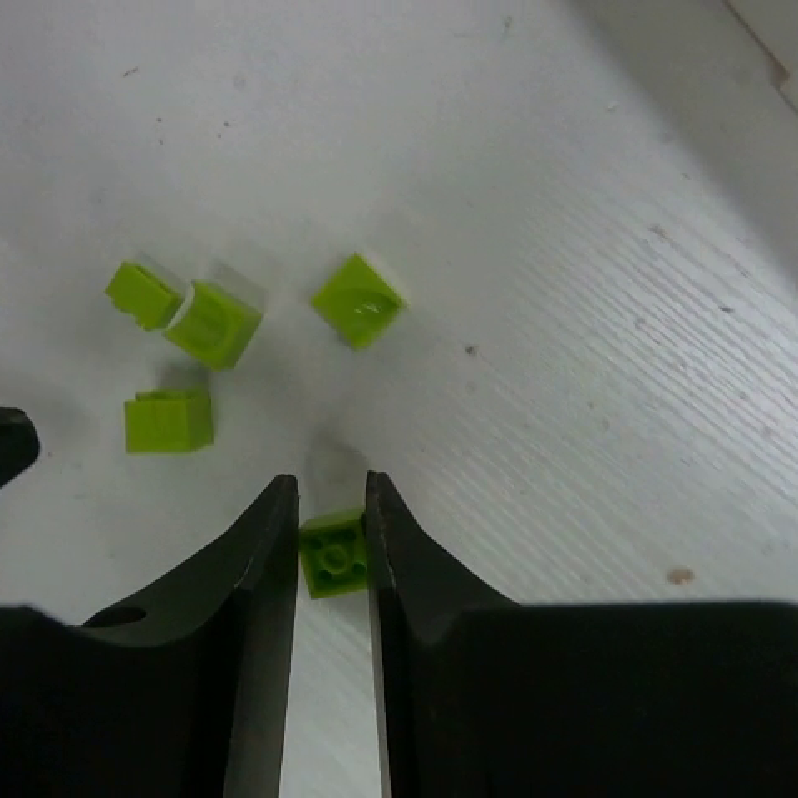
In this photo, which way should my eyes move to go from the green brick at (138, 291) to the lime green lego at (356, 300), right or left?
Right.
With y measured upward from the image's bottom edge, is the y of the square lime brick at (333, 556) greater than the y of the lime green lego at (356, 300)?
No.
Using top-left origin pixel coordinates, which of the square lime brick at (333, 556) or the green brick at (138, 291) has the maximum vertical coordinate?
The square lime brick.
